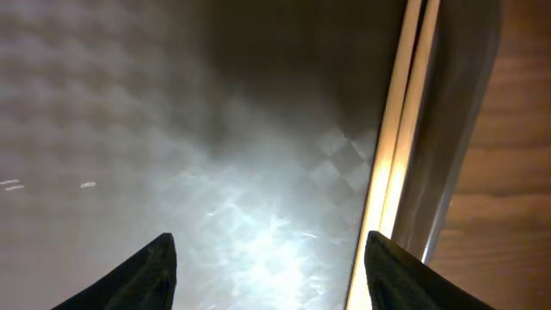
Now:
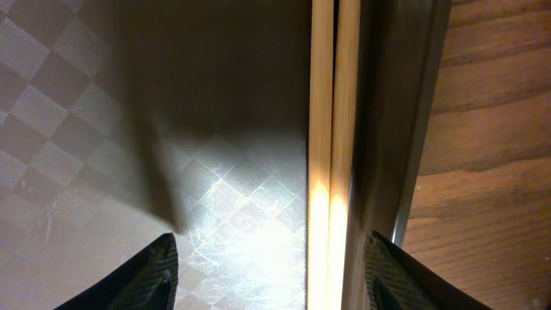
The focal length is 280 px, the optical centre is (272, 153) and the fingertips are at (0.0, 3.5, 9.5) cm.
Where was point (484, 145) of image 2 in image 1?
[505, 177]
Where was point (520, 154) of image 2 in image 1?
[532, 189]
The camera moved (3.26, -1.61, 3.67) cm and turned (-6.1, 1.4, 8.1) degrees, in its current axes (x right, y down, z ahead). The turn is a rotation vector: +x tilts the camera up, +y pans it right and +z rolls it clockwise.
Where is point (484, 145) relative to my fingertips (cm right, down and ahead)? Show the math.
Match in image 1: (505, 177)
Lens distortion: small
Without the rotation = (505, 177) rotated by (6.1, -1.4, -8.1) degrees = (493, 115)
Parallax in y = 115 − 145 = -30 px
Pixels from centre = 115 − 153 = -38 px
Depth = (focal length × move down − pixels from centre × move ahead) ÷ parallax = (280 × (-1.61) − (-38) × 3.67) ÷ (-30) = (-450.8 − (-139.46)) ÷ (-30) = -311.34 ÷ (-30) = 10.4 cm
Right of the camera = (x − centre x) × depth ÷ focal length = (484 − 272) × 10.4 ÷ 280 = 7.9 cm
Down from the camera = (y − centre y) × depth ÷ focal length = (145 − 153) × 10.4 ÷ 280 = -0.3 cm
Offset = (right, down, depth) − fingertips = (7.9, -0.3, 10.4) − (0.0, 3.5, 9.5) = (7.9, -3.8, 0.9) cm
Between the fingers? no
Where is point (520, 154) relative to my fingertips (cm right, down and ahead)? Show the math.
Match in image 1: (532, 189)
Lens distortion: small
Without the rotation = (532, 189) rotated by (6.1, -1.4, -8.1) degrees = (520, 123)
Parallax in y = 123 − 154 = -31 px
Pixels from centre = 123 − 153 = -30 px
Depth = (focal length × move down − pixels from centre × move ahead) ÷ parallax = (280 × (-1.61) − (-30) × 3.67) ÷ (-31) = (-450.8 − (-110.1)) ÷ (-31) = -340.7 ÷ (-31) = 11.0 cm
Right of the camera = (x − centre x) × depth ÷ focal length = (520 − 272) × 11.0 ÷ 280 = 9.7 cm
Down from the camera = (y − centre y) × depth ÷ focal length = (154 − 153) × 11.0 ÷ 280 = 0.0 cm
Offset = (right, down, depth) − fingertips = (9.7, 0.0, 11.0) − (0.0, 3.5, 9.5) = (9.7, -3.5, 1.5) cm
Between the fingers? no
